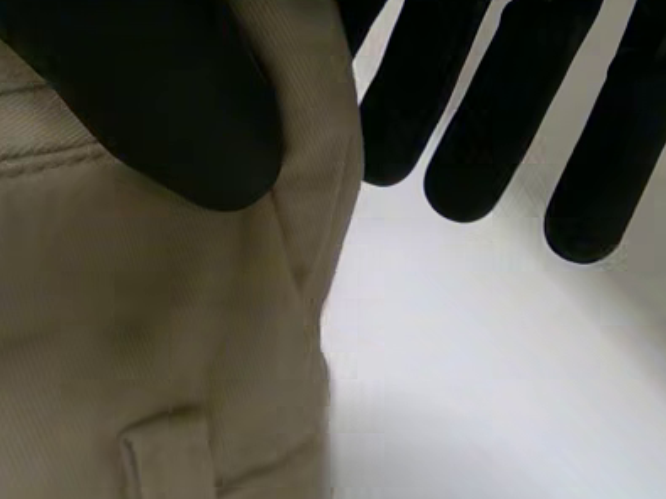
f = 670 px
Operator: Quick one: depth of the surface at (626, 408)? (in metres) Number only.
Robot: 0.47
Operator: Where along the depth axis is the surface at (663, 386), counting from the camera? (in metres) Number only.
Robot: 0.52
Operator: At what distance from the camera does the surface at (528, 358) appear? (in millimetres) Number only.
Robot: 480
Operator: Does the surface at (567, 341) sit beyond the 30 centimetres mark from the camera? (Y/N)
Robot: Y
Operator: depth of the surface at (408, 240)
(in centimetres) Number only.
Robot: 53
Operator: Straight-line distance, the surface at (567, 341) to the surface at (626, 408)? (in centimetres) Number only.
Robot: 6
